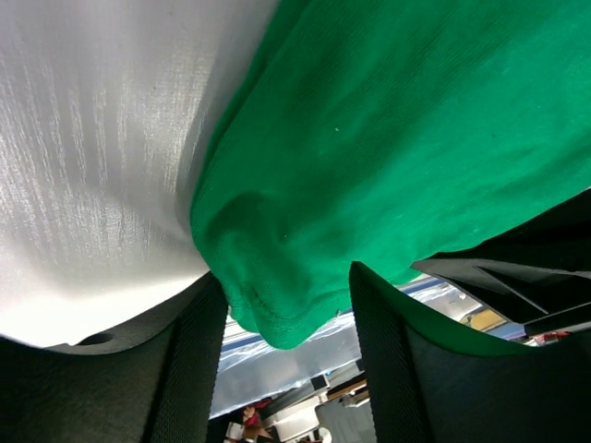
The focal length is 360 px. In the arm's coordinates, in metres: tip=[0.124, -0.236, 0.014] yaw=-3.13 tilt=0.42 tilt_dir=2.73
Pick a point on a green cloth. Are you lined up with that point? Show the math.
Green cloth: at (392, 133)
Going straight down, the gripper lands at: (288, 267)
Error right in the picture ≈ 0.035 m
Error up in the picture ≈ 0.061 m
Picture right, in the arm's axes = (cos(yaw), sin(yaw)) = (cos(-3.13), sin(-3.13)) = (-1.000, -0.012)
Picture up, in the arm's axes = (-sin(yaw), cos(yaw)) = (0.012, -1.000)
Move = error right · picture right + error up · picture up = 0.035 · (-1.000, -0.012) + 0.061 · (0.012, -1.000) = (-0.034, -0.061) m
Goal = tip + move = (0.124, -0.236) + (-0.034, -0.061) = (0.090, -0.297) m
Length of the move = √((-0.034)² + (-0.061)²) = 0.070 m
Lined up (within 0.02 m)? 0.070 ≥ 0.02, so no
